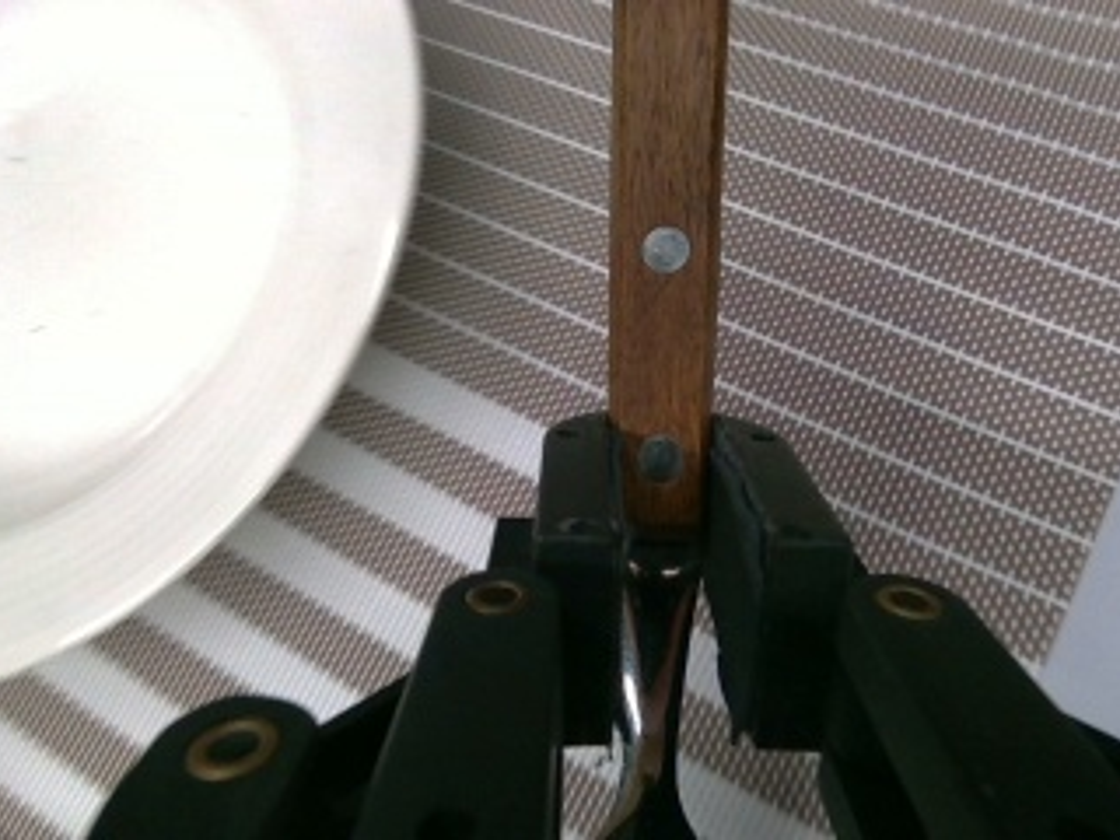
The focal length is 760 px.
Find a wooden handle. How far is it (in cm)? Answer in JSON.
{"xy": [691, 152], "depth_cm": 8.1}
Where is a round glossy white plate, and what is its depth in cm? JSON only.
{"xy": [127, 166], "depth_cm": 19.5}
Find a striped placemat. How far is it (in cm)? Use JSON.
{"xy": [995, 148], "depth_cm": 16.6}
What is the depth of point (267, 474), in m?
0.14
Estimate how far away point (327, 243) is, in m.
0.15
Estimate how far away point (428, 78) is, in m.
0.19
